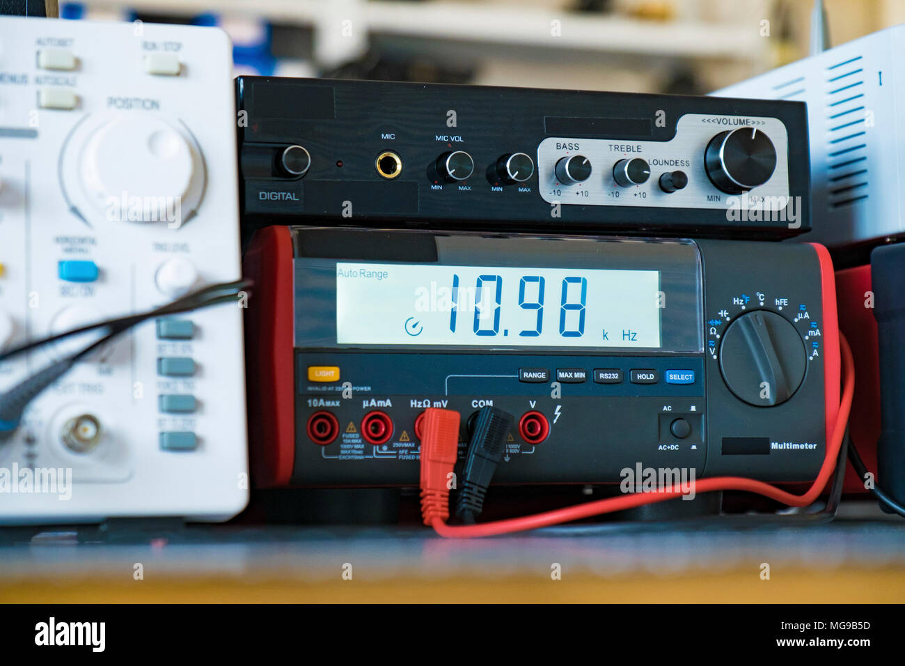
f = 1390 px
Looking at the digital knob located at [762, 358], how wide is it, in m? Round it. That'd be about 0.04 m.
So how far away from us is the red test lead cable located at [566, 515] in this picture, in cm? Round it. Its depth is about 52 cm.
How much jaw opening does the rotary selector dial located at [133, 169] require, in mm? Just about 52 mm.
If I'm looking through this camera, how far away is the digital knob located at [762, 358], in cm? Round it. It's roughly 57 cm from the lens.
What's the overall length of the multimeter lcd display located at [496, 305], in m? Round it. Maybe 0.13 m.
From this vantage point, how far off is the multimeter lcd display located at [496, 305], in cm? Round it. Depth: 55 cm.
